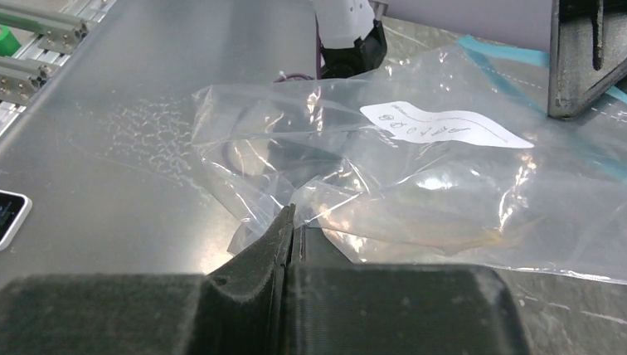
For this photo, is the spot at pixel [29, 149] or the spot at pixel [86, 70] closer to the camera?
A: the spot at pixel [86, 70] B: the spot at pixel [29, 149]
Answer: B
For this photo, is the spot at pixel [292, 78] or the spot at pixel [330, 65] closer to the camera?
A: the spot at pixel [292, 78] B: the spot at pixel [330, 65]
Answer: B
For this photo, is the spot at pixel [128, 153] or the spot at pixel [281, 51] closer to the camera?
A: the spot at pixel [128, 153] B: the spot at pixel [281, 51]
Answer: A
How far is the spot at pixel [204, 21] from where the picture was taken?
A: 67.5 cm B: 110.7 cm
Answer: A
